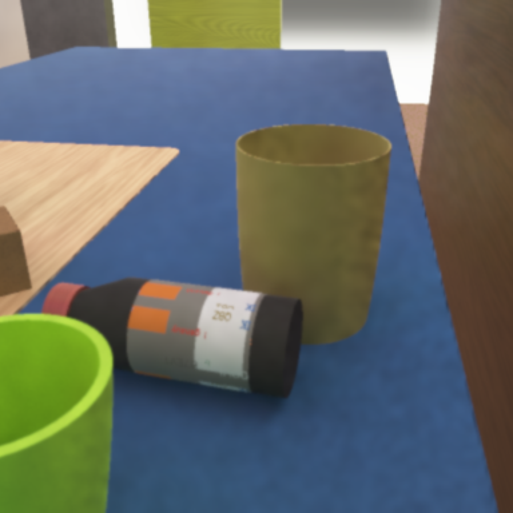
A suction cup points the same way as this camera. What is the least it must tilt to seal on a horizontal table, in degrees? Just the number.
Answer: 64
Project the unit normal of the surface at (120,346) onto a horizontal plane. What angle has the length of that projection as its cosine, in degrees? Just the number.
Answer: 7
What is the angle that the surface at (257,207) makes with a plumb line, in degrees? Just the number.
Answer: 1
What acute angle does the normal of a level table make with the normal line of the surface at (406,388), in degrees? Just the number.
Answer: 0
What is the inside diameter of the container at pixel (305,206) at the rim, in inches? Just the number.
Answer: 3
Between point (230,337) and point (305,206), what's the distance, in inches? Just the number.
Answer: 3
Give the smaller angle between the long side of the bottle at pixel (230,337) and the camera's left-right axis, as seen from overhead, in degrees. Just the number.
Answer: 15
